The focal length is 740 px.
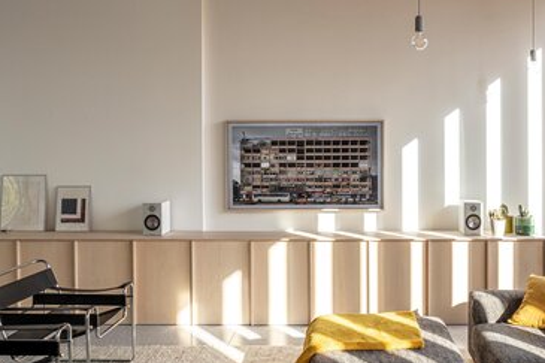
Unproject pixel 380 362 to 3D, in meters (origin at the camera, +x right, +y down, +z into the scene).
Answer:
(0.60, 1.00, 4.12)

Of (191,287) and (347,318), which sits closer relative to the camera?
(347,318)

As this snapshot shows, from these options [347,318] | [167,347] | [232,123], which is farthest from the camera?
[232,123]

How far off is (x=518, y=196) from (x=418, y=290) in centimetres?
139

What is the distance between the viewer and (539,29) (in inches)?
265

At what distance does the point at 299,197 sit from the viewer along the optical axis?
22.7 ft

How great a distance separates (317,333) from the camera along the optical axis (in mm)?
4496

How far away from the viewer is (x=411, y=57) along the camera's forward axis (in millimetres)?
6809

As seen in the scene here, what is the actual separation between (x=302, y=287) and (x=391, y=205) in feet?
3.88

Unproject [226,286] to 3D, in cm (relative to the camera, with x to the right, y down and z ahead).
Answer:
(-39, 90, 648)

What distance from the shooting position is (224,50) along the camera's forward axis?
22.7 feet

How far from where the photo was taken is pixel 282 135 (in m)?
6.89

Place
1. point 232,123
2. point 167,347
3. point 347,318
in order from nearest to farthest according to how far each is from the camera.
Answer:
point 347,318, point 167,347, point 232,123

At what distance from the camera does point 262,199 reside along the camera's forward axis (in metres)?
6.95

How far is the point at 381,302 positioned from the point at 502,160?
1.78 m

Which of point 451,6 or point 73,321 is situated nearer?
point 73,321

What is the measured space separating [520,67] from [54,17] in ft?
14.3

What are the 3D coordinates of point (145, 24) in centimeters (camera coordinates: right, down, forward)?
(-116, -144, 688)

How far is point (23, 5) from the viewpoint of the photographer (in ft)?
22.9

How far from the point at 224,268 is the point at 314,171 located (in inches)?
48.7

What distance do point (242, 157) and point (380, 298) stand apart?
5.94 ft

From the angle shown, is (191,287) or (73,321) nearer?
(73,321)

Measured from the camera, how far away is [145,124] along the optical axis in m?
6.95
